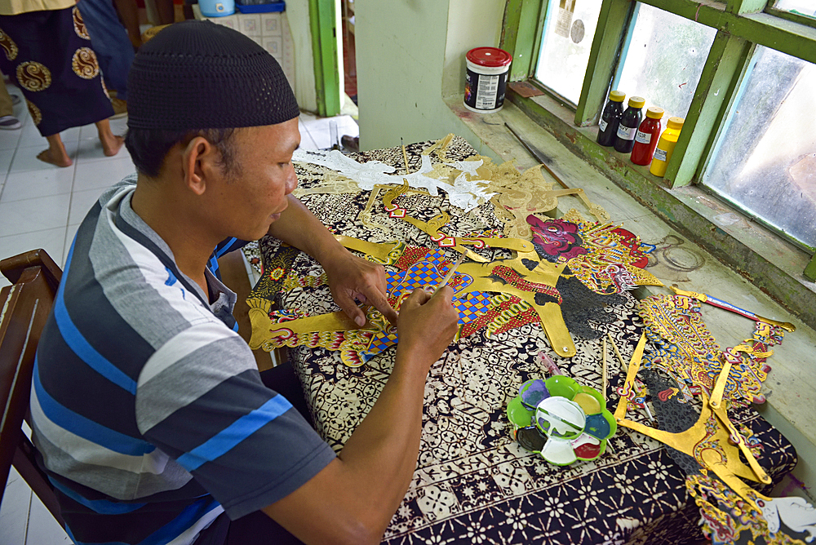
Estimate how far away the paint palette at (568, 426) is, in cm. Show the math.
Edges: (509, 420), (614, 420)
Actual span ≈ 18.3 cm
Span in the image = 614 - 509 = 105 px
Focal length ≈ 500 px
Distance = focal length * actual span / span in the image = 500 * 18.3 / 105 = 87.1 cm
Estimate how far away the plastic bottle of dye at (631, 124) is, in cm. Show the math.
Edges: (638, 96), (620, 152)
Actual span ≈ 17.5 cm
Span in the image = sqrt((638 - 620)^2 + (152 - 96)^2) = 59 px
Distance = focal length * actual span / span in the image = 500 * 17.5 / 59 = 148.3 cm
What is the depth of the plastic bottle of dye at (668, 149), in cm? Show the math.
Edges: (677, 117), (655, 175)
Actual span ≈ 17.3 cm
Span in the image = sqrt((677 - 655)^2 + (175 - 117)^2) = 62 px
Distance = focal length * actual span / span in the image = 500 * 17.3 / 62 = 139.5 cm
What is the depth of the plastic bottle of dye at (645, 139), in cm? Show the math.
Edges: (657, 106), (638, 164)
Actual span ≈ 17.4 cm
Span in the image = sqrt((657 - 638)^2 + (164 - 106)^2) = 61 px
Distance = focal length * actual span / span in the image = 500 * 17.4 / 61 = 142.6 cm
